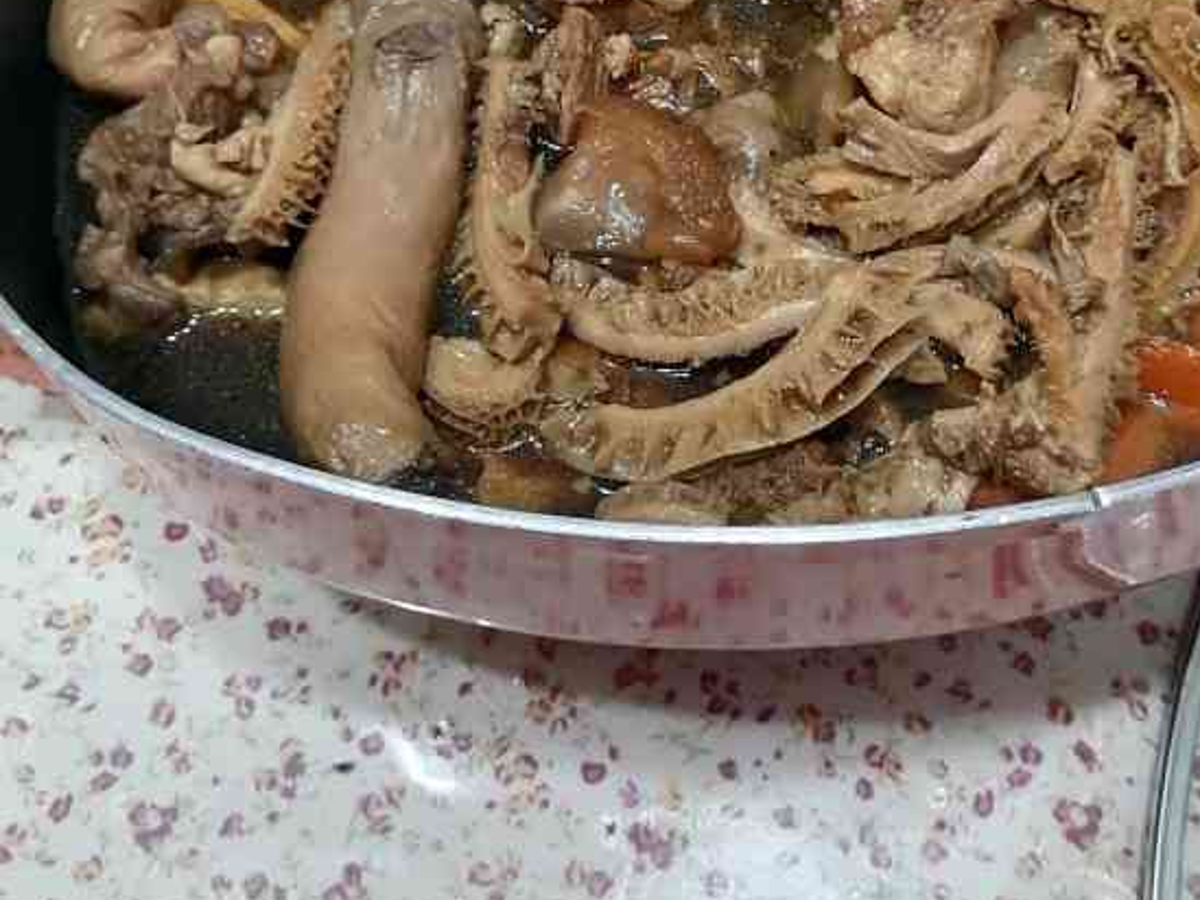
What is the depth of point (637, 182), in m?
0.29
